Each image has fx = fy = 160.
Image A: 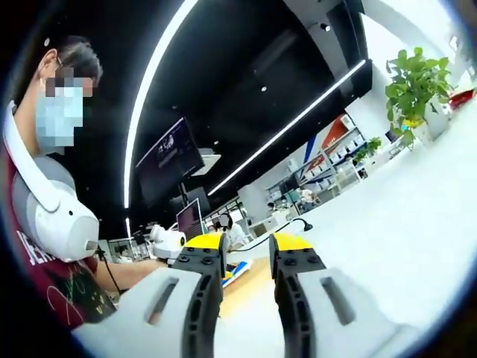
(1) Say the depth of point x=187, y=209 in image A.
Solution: 0.91 m
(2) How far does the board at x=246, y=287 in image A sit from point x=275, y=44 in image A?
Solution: 3.08 m
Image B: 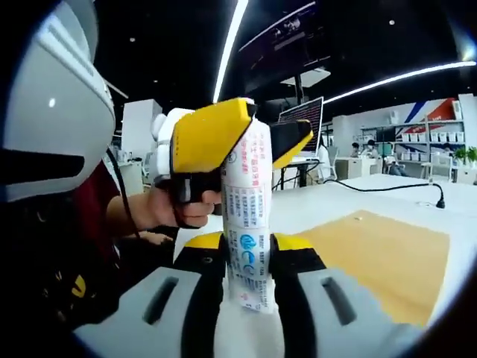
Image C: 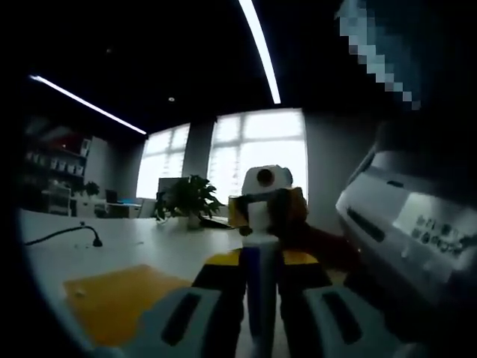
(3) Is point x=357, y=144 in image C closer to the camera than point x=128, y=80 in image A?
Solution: Nope
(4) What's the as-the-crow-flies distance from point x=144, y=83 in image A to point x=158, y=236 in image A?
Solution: 2.04 m
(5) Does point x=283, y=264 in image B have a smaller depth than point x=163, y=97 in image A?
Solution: Yep
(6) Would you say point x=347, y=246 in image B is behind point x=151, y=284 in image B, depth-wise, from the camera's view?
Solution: Yep
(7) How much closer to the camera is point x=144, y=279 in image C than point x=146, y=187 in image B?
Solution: 3.08 m
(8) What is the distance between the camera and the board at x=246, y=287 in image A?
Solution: 0.22 m
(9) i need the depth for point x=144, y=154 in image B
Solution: 3.34 m
